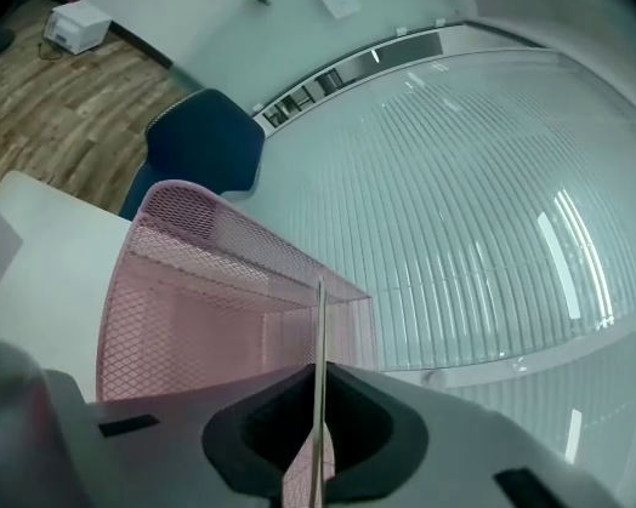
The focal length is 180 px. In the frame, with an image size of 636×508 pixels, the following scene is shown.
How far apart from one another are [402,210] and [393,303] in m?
0.21

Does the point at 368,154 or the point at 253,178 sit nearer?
the point at 368,154

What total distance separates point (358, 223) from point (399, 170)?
0.595 feet

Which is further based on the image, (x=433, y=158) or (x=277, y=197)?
(x=277, y=197)

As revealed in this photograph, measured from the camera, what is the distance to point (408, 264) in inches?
13.34

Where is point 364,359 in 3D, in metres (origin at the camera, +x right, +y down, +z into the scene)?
(0.088, 0.199, 0.306)

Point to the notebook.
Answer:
(321, 357)

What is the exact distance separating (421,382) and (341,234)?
353 millimetres

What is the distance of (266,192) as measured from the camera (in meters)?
0.69

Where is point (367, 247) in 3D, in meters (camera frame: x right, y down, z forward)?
(0.109, -0.014, 0.396)

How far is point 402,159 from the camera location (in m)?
0.43

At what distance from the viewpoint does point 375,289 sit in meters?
0.35

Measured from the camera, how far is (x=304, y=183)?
589 millimetres

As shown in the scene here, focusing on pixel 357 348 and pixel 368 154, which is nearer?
pixel 357 348

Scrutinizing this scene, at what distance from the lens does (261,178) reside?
74.8cm

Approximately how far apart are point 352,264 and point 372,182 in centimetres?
22.9

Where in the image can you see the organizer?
[202,297]

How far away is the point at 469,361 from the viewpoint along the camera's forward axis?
0.716 feet

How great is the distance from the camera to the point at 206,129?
500 millimetres
